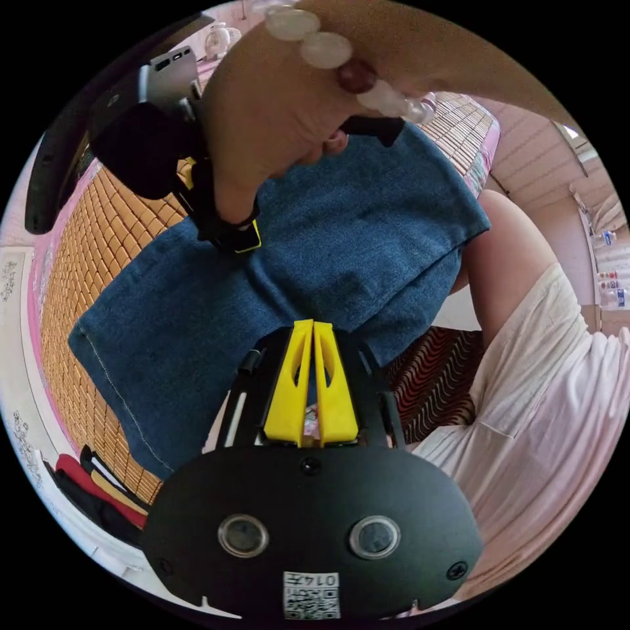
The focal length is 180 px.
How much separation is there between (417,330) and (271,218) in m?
0.20

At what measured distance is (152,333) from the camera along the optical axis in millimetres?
167

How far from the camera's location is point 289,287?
0.19 m

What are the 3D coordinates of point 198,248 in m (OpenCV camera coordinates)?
(-0.136, -0.083, 0.176)

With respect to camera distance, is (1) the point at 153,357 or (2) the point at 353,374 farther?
(1) the point at 153,357

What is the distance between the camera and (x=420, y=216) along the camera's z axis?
0.19m

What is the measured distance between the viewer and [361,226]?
190 millimetres

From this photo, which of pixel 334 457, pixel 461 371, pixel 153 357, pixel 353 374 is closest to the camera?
pixel 334 457

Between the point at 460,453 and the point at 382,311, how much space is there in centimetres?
23.8

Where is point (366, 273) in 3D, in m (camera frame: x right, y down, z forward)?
(0.051, -0.049, 0.185)

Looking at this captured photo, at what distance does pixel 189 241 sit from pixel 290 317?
15.1 cm

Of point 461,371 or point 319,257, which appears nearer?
point 319,257

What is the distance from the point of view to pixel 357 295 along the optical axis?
18.7 cm

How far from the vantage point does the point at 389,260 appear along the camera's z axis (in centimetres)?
18.5

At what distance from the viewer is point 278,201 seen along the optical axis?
18.4 cm

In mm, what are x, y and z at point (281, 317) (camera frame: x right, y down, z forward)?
(-38, -4, 188)

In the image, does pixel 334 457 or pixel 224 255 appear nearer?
pixel 334 457

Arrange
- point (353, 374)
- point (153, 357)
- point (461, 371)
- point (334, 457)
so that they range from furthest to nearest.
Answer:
point (461, 371) > point (153, 357) > point (353, 374) > point (334, 457)

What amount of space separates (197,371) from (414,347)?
0.47 meters

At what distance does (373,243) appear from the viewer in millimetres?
188

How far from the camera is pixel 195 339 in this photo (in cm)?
17.6

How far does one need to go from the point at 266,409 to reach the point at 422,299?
0.618 feet
